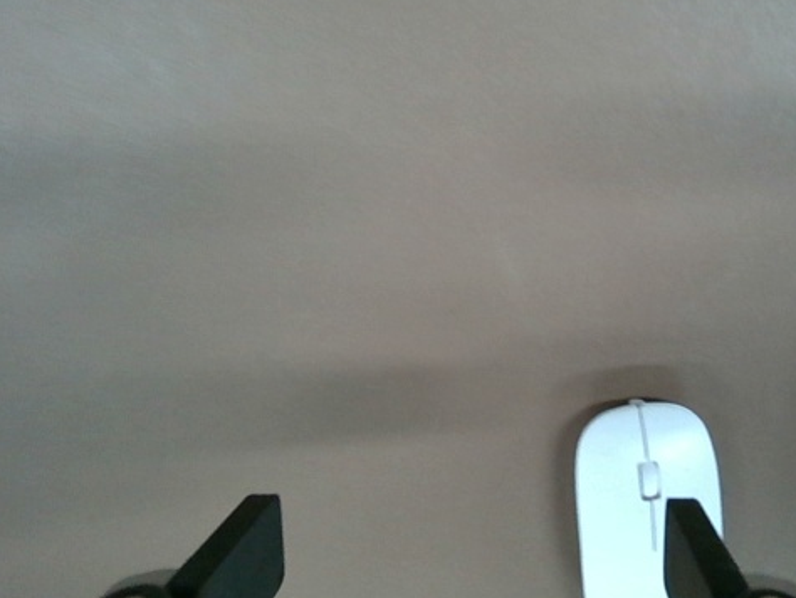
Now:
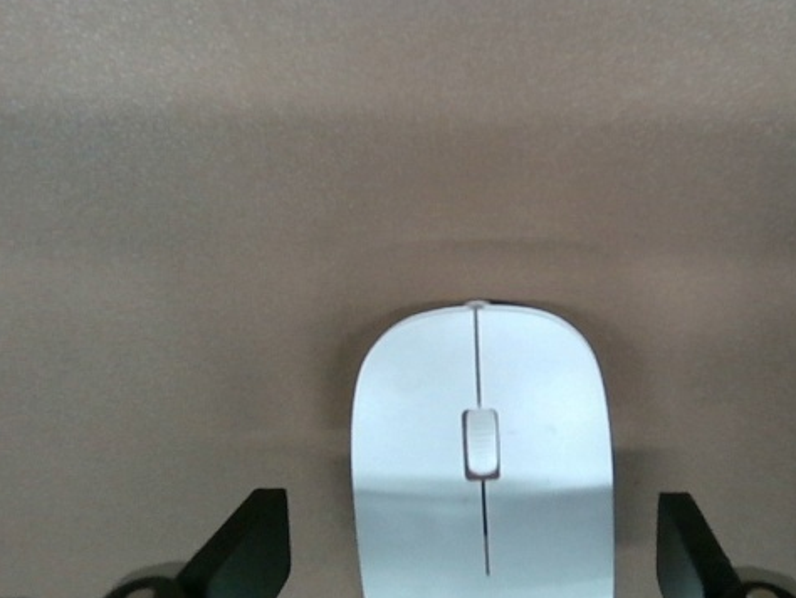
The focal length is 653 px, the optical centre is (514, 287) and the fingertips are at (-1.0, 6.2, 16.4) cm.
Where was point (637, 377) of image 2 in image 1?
[725, 433]
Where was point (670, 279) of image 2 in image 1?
[741, 377]
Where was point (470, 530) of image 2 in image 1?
[644, 528]
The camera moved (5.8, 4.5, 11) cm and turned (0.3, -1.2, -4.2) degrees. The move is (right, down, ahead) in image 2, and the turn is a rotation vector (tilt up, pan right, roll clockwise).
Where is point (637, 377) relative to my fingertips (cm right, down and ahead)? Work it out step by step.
Match in image 1: (725, 433)
Lens distortion: small
Corrected for the turn = (725, 433) rotated by (-0.3, 1.2, 4.2) degrees = (729, 453)
Shift in x = 729 - 637 = 92 px
Pixels from centre = 729 - 514 = 215 px
Depth = (focal length * move right - pixels from centre * move ahead) / shift = (653 * 5.8 - 215 * 11) / 92 = (3787.4 - 2365) / 92 = 1422.4 / 92 = 15.5 cm
Right of the camera = (x - centre x) * depth / focal length = (637 - 514) * 15.5 / 653 = 2.9 cm
Down from the camera = (y - centre y) * depth / focal length = (377 - 287) * 15.5 / 653 = 2.1 cm
Offset = (right, down, depth) - fingertips = (2.9, 2.1, 15.5) - (-1.0, 6.2, 16.4) = (3.9, -4.1, -0.9) cm
Between the fingers? no
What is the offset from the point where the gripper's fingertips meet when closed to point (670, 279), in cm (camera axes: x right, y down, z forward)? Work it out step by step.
Match in image 1: (741, 377)
Lens distortion: small
Corrected for the turn = (741, 377) rotated by (-0.3, 1.2, 4.2) degrees = (749, 398)
Shift in y = 398 - 279 = 119 px
Pixels from centre = 398 - 287 = 111 px
Depth = (focal length * move down - pixels from centre * move ahead) / shift = (653 * 4.5 - 111 * 11) / 119 = (2938.5 - 1221) / 119 = 1717.5 / 119 = 14.4 cm
Right of the camera = (x - centre x) * depth / focal length = (670 - 514) * 14.4 / 653 = 3.4 cm
Down from the camera = (y - centre y) * depth / focal length = (279 - 287) * 14.4 / 653 = -0.2 cm
Offset = (right, down, depth) - fingertips = (3.4, -0.2, 14.4) - (-1.0, 6.2, 16.4) = (4.4, -6.4, -2.0) cm
Between the fingers? no
